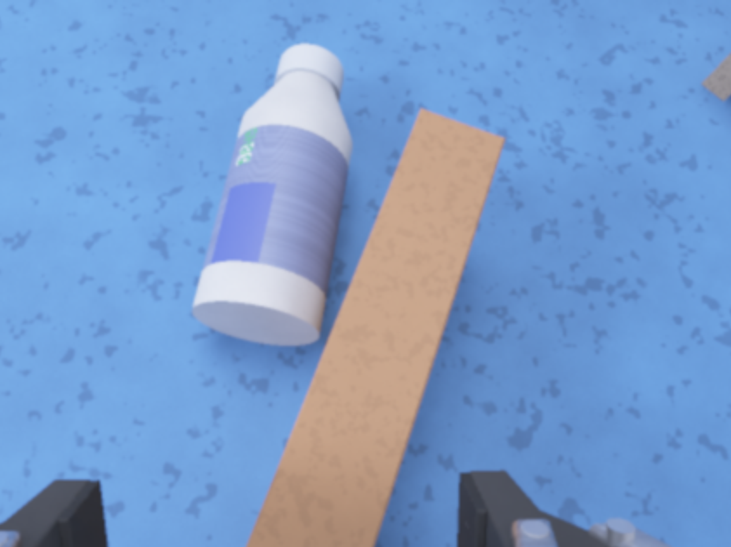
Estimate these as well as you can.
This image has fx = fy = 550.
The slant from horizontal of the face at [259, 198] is 13°.
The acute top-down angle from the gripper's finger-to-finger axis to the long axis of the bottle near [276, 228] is 80°.
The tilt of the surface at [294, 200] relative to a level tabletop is 17°.
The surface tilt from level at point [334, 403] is 0°.
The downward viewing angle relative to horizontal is 66°.
